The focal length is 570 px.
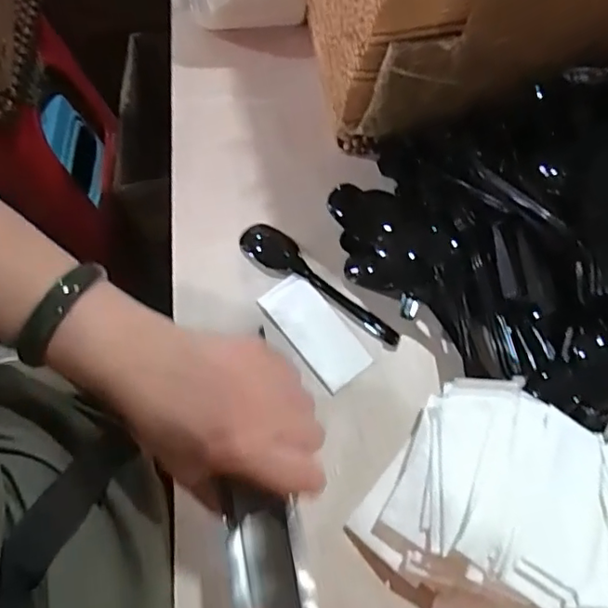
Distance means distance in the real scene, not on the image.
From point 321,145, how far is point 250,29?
0.499 ft

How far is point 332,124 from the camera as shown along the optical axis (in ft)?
1.619

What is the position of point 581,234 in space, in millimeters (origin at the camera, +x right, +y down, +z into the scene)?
(193, -48, 386)

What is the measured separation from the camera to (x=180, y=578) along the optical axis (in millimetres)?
388

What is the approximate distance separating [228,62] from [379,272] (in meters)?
0.263

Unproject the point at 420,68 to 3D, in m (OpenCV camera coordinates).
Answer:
(0.082, -0.166, 0.390)

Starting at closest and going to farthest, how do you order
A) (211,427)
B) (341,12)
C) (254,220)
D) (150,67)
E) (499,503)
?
(211,427) → (499,503) → (341,12) → (254,220) → (150,67)

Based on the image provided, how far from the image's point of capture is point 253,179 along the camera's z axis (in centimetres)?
49.0

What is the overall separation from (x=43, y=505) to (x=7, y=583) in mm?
38

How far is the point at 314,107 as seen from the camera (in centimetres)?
49.9

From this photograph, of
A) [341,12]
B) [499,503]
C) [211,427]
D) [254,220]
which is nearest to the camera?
[211,427]

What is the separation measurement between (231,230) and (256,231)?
0.070ft

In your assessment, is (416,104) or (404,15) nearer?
(404,15)

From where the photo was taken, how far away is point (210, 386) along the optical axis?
1.016ft

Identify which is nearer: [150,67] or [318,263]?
[318,263]

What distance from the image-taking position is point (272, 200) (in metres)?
0.482

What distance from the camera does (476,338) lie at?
16.82 inches

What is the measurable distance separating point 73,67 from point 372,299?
0.730 m

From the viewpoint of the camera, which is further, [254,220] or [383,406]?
[254,220]

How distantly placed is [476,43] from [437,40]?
2.7 centimetres

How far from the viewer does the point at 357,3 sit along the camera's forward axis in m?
0.382

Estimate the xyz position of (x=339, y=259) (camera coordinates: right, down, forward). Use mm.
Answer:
(30, -37, 463)

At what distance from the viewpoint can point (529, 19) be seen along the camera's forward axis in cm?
36.9
